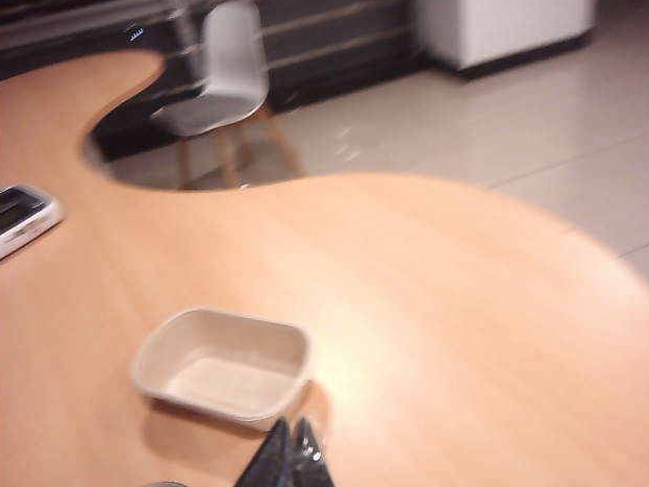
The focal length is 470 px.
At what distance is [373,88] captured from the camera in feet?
11.334

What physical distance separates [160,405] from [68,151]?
88.3cm

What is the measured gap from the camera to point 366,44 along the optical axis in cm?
332.2

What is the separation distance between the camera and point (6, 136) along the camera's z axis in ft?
4.437

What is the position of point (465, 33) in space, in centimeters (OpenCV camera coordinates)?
(88.2, -131.4, 297.3)

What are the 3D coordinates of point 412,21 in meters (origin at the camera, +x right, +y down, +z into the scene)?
(0.615, -1.558, 3.332)

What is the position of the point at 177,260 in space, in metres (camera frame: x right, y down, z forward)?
(-0.224, 0.025, 0.726)

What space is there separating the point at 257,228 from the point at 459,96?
2672 mm

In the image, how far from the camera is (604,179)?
6.830ft

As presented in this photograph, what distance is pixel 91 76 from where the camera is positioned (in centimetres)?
173.0

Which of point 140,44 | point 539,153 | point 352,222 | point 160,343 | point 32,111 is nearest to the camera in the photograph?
point 160,343

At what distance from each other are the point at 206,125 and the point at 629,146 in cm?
197.1

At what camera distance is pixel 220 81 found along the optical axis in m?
2.373

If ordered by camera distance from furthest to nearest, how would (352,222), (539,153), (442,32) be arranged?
(442,32) > (539,153) > (352,222)

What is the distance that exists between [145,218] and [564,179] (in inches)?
75.58

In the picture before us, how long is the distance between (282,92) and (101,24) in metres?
1.163

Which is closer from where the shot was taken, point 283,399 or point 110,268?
point 283,399

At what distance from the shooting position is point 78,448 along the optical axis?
0.493 m

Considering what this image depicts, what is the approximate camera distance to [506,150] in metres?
2.424

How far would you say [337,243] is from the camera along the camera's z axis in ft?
2.251

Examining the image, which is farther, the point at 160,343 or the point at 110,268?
the point at 110,268

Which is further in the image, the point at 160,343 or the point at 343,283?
the point at 343,283

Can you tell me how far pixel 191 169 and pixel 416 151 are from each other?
1341 millimetres
